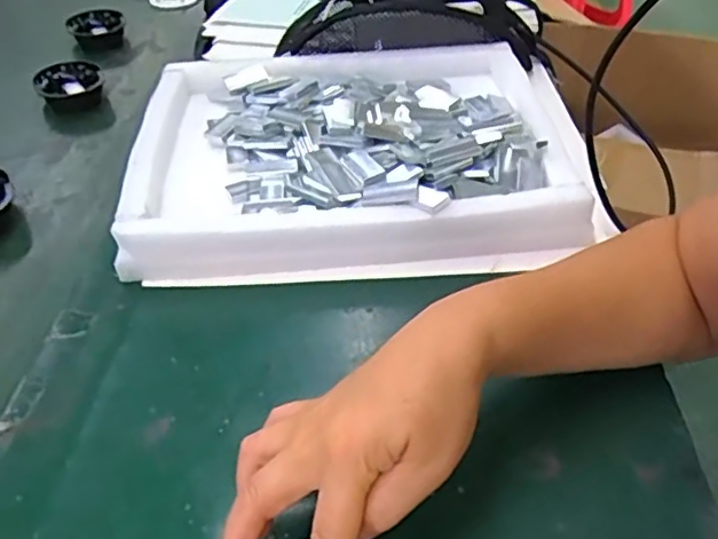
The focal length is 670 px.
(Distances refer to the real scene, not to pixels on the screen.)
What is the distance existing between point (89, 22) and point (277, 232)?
556 millimetres

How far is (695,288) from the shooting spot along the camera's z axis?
38.0 centimetres

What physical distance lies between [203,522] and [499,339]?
182mm

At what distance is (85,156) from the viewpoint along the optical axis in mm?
649

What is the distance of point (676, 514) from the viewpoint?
1.151 feet

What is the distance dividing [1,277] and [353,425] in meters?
0.356

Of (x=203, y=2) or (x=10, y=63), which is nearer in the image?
(x=203, y=2)

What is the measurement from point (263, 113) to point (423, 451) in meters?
0.403

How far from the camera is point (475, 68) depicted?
68.2 centimetres

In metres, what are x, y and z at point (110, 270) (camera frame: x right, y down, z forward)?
(-0.185, 0.000, 0.503)

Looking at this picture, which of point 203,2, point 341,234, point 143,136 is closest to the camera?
point 341,234

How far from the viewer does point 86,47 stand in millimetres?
802

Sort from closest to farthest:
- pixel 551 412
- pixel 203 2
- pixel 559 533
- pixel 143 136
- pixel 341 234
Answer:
1. pixel 559 533
2. pixel 551 412
3. pixel 341 234
4. pixel 143 136
5. pixel 203 2

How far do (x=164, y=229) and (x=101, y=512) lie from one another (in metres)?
0.194

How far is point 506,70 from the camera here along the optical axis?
678 mm

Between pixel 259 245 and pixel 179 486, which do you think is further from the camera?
pixel 259 245

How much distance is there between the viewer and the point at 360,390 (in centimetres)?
32.3

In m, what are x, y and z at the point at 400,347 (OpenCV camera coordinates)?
(0.021, 0.039, 0.335)

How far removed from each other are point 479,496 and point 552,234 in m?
0.222

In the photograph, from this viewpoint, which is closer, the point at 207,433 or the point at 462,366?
the point at 462,366

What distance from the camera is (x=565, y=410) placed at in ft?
1.297

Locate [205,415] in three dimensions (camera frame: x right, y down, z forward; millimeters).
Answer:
(-93, 88, 411)

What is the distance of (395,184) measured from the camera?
0.509 meters
